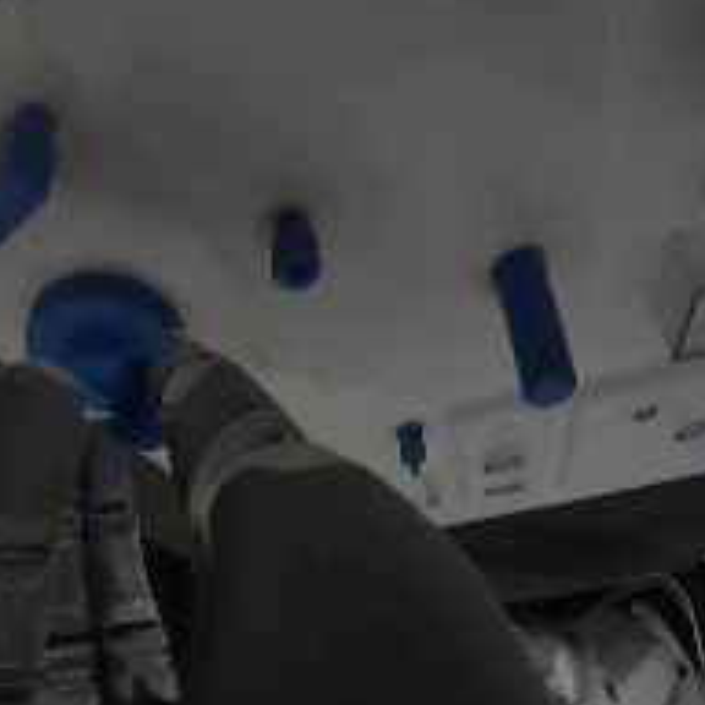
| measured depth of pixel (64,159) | 12.1 centimeters |
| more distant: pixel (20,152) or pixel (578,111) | pixel (578,111) |
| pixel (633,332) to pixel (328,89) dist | 17.2 centimeters |
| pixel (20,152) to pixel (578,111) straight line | 13.2 centimeters |
